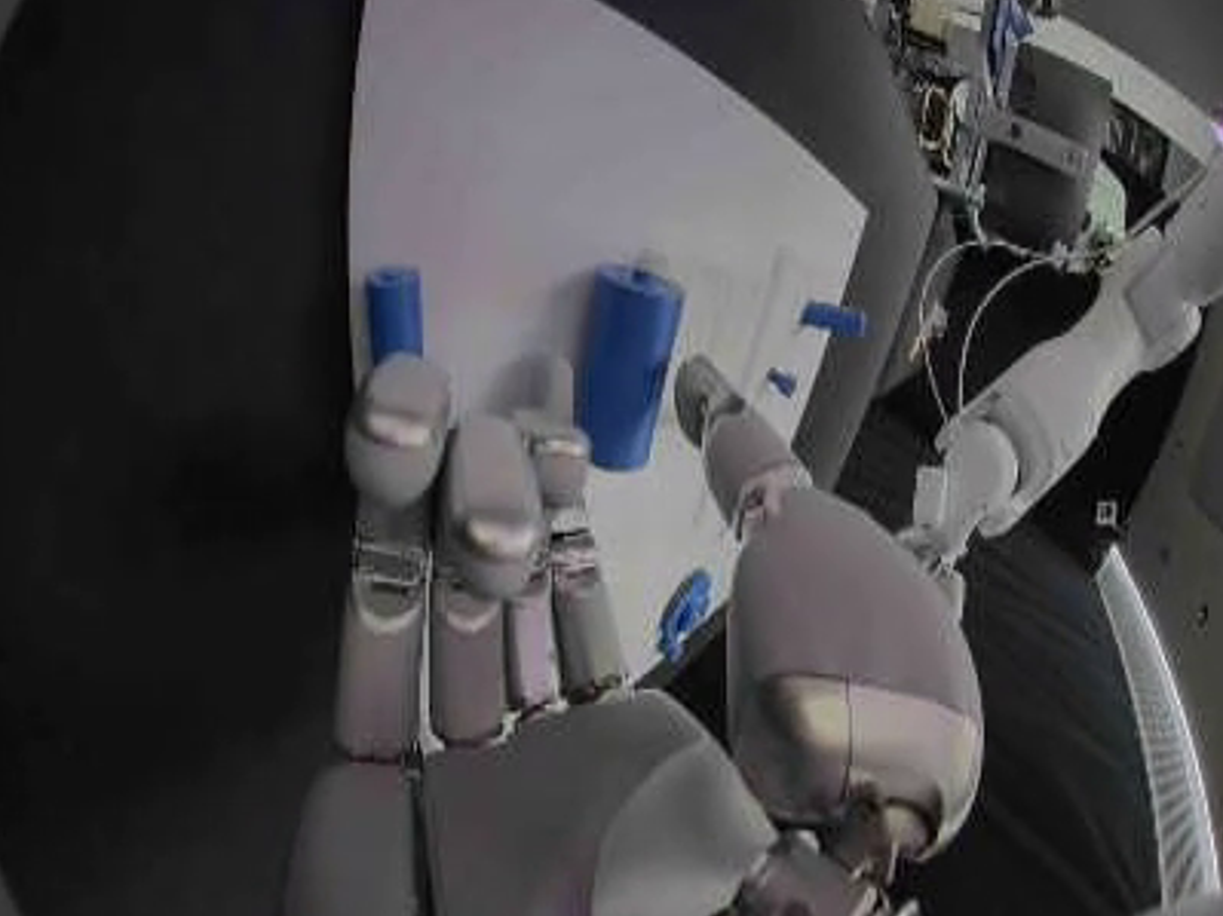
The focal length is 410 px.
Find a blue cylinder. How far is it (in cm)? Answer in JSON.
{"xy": [636, 314], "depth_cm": 14.2}
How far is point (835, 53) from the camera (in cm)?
20.1
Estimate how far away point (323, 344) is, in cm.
9.9
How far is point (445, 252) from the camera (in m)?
0.11
